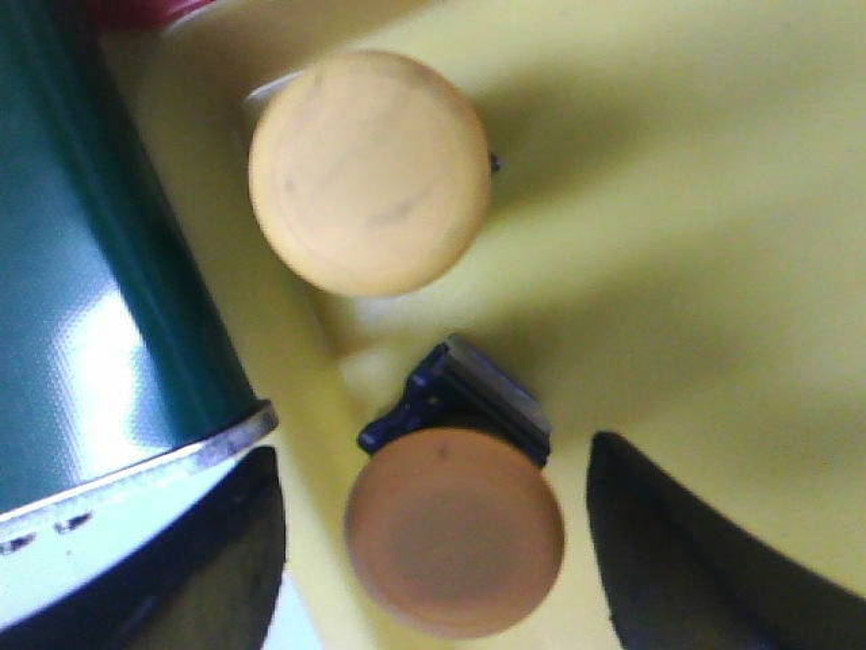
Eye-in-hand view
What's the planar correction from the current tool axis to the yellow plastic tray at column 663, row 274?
0.061 meters right; 0.016 meters up

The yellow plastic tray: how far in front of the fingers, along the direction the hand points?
0.077 meters

